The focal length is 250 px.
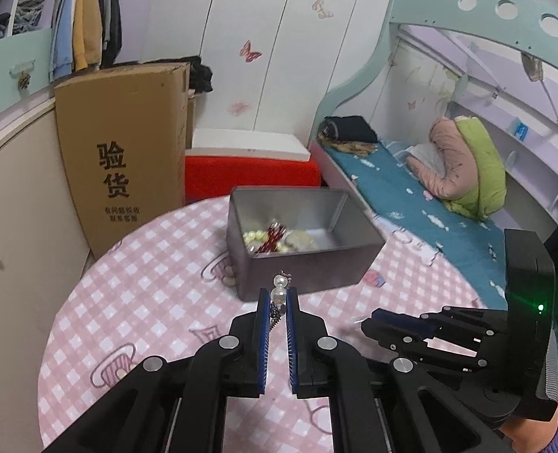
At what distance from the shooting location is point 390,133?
168.2cm

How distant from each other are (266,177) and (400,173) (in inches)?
32.45

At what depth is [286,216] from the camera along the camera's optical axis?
29.7cm

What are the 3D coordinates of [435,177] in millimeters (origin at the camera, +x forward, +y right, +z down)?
(1267, 952, -303)

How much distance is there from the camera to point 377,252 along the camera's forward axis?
9.43 inches

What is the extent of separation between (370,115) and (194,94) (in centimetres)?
119.5

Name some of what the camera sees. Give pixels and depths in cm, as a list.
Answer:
- round pink checked table (139, 305): 19.8 cm
- tall cardboard box (123, 153): 67.7 cm
- blue sheet (418, 205): 113.0 cm
- grey open box (303, 253): 20.0 cm
- red stool (251, 169): 126.1 cm

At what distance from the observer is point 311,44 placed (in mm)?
1161

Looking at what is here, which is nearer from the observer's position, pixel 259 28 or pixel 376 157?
pixel 259 28

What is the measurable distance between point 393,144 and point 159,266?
5.981 feet

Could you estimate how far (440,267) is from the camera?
0.332 m

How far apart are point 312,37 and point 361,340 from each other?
1.536 meters

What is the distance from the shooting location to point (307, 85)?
1.351m

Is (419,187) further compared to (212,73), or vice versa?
(419,187)

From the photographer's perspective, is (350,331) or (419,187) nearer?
(350,331)

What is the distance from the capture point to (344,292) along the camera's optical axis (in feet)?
0.860

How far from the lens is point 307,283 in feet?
0.774

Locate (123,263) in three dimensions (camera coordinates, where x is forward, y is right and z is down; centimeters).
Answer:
(22.7, -16.9, 3.9)
